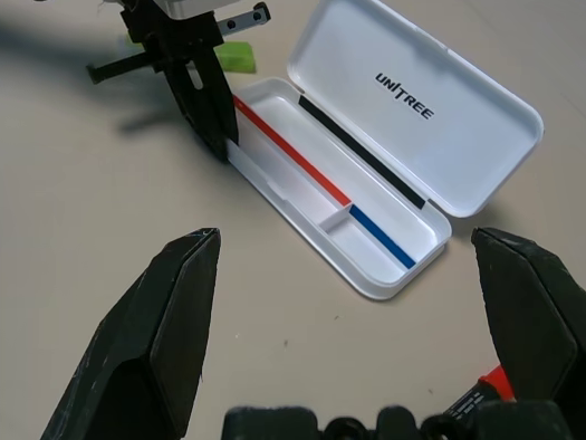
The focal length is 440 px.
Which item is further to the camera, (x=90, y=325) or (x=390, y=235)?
(x=390, y=235)

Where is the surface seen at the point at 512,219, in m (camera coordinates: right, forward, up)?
(0.175, 0.342, 0.000)

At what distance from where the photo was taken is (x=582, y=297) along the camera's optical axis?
83 mm

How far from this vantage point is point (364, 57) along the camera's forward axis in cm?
33.9

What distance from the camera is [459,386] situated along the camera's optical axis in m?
0.247

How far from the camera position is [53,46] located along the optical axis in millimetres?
353

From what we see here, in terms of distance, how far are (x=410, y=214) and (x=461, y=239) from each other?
0.137 feet

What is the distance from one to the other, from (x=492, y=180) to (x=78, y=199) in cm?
27.2

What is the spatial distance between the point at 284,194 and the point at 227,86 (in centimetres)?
8.8

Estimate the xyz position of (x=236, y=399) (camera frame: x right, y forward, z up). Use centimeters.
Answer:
(-2.8, 22.1, -8.9)

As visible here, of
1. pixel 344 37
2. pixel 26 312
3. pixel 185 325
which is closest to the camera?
pixel 185 325

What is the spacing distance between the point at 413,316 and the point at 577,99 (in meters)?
0.393

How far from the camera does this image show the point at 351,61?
346 mm

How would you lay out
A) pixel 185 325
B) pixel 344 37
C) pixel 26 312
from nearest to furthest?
pixel 185 325 < pixel 26 312 < pixel 344 37

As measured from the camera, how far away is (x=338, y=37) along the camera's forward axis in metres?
0.347

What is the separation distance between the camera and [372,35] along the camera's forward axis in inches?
13.10

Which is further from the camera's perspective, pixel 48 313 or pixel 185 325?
pixel 48 313

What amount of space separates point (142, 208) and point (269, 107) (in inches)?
5.65

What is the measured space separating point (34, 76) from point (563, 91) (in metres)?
0.536

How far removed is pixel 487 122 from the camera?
0.982 feet

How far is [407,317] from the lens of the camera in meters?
0.269

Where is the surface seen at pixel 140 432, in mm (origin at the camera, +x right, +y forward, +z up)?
(-27, 80, -38)
